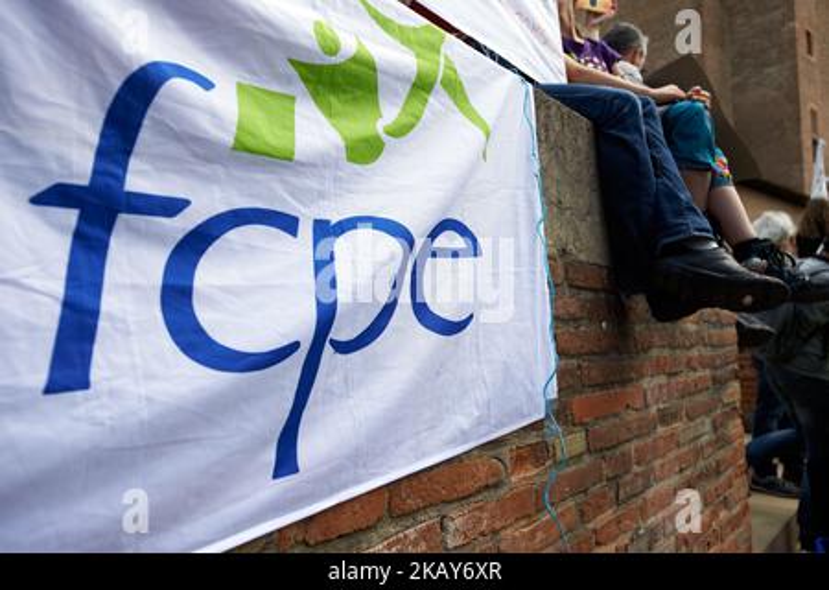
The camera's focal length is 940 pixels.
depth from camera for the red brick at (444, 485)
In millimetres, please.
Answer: Roughly 1631 mm.
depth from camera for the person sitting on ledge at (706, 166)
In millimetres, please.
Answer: Roughly 2270 mm.
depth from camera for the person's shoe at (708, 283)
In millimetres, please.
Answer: Roughly 1933 mm.
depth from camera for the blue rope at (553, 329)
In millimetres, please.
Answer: Roughly 1934 mm.
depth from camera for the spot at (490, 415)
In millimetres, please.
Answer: Roughly 1699 mm.
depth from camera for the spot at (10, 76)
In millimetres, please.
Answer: Roughly 1156 mm.
